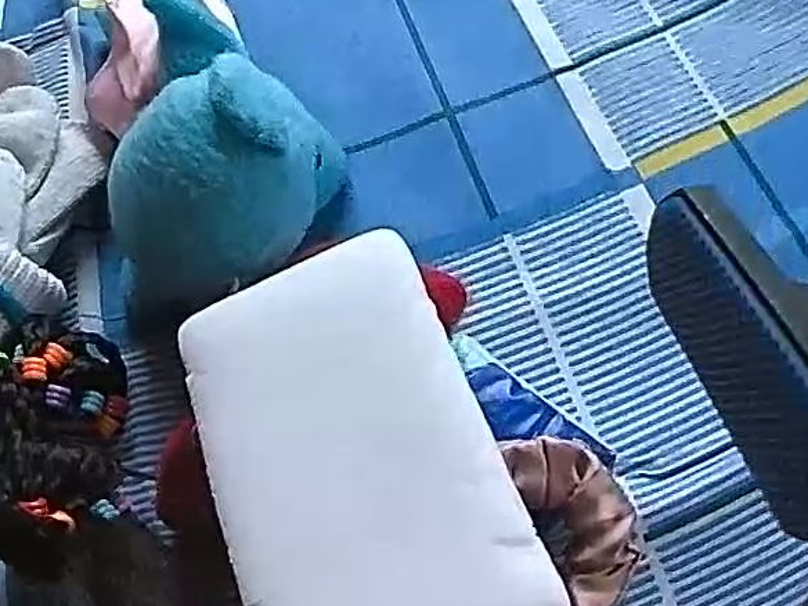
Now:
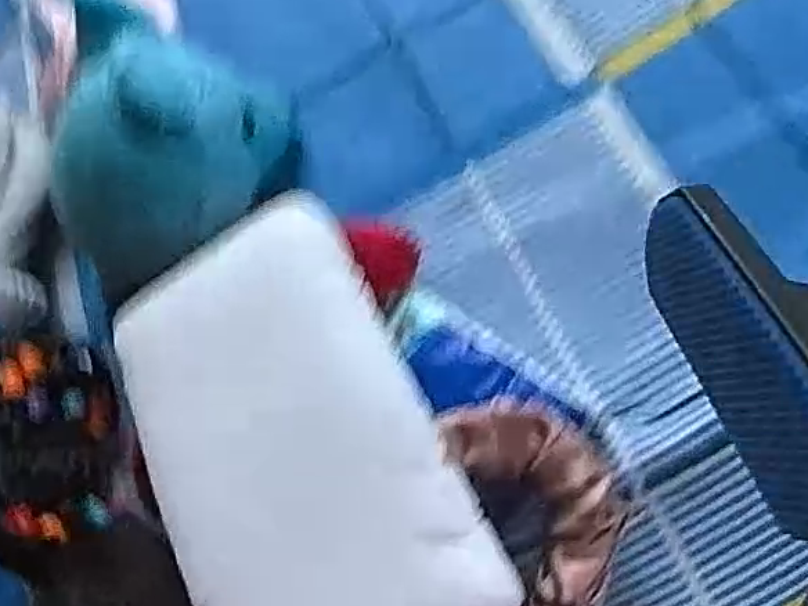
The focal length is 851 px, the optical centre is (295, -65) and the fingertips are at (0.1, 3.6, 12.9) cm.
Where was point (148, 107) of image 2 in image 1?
[247, 120]
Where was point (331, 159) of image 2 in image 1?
[374, 206]
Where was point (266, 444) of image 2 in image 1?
[338, 450]
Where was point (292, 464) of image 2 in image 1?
[367, 467]
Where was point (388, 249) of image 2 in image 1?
[446, 292]
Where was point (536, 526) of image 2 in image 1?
[561, 554]
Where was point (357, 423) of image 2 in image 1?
[430, 437]
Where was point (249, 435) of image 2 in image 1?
[322, 439]
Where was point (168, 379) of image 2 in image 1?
[243, 380]
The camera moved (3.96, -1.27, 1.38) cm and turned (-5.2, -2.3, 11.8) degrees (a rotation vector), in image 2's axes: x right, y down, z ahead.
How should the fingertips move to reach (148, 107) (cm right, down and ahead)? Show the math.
In image 1: (247, 120)
Lens distortion: small
Corrected for the turn = (247, 120) rotated by (5.2, 2.3, -11.8) degrees = (312, 43)
Shift in x = 312 - 148 = 164 px
Pixels from centre = 312 - 295 = 17 px
Depth = (focal length · move right - pixels from centre · move ahead) / shift = (851 · 3.96 - 17 · 1.38) / 164 = (3369.96 - 23.46) / 164 = 3346.5 / 164 = 20.4 cm
Right of the camera = (x - centre x) · depth / focal length = (148 - 295) · 20.4 / 851 = -3.5 cm
Down from the camera = (y - centre y) · depth / focal length = (107 - (-65)) · 20.4 / 851 = 4.1 cm
From the fingertips = (right, down, depth) - fingertips = (-3.5, 4.1, 20.4) - (0.1, 3.6, 12.9) = (-3.6, 0.5, 7.5) cm
Between the fingers? no
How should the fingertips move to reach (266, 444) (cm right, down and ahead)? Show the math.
In image 1: (338, 450)
Lens distortion: too large to triangulate
Estimated depth ≈ 14.0 cm
Right of the camera ≈ -0.6 cm
Down from the camera ≈ 9.6 cm
From the fingertips = (right, down, depth) - fingertips = (-0.6, 9.6, 14.0) - (0.1, 3.6, 12.9) = (-0.7, 6.0, 1.1) cm
Between the fingers? no
